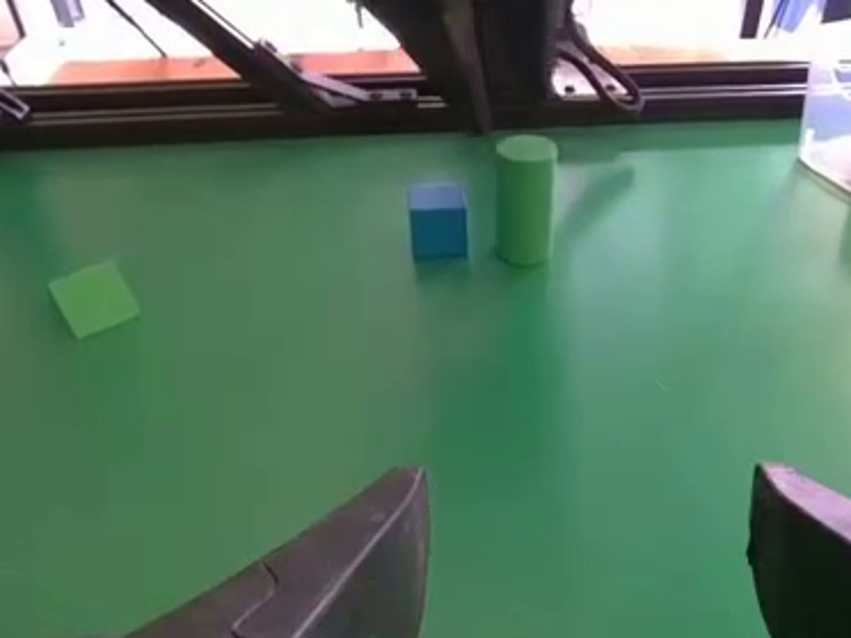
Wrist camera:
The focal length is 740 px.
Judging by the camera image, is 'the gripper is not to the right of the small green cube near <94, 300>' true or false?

false

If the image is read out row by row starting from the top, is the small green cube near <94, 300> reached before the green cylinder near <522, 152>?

no

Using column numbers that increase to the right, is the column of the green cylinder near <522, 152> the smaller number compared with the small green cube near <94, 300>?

no

